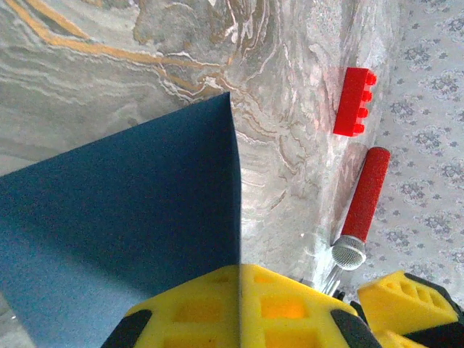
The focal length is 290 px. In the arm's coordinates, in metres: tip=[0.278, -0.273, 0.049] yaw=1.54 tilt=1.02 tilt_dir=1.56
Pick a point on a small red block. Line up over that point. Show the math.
Small red block: at (357, 94)
Going straight down, the gripper lands at: (167, 248)
Error right in the image ≈ 0.231 m
Error up in the image ≈ 0.028 m
Image right, in the arm's axes = (cos(yaw), sin(yaw)) = (cos(1.54), sin(1.54)) = (0.031, 1.000)
Image up, in the arm's axes = (-sin(yaw), cos(yaw)) = (-1.000, 0.031)
Move = error right × image right + error up × image up = 0.231 × (0.031, 1.000) + 0.028 × (-1.000, 0.031) = (-0.021, 0.232) m
Goal = tip + move = (0.278, -0.273) + (-0.021, 0.232) = (0.257, -0.041) m
Length of the move = √((-0.021)² + 0.232²) = 0.233 m
Already lined up (within 0.02 m)? 0.233 ≥ 0.02, so no
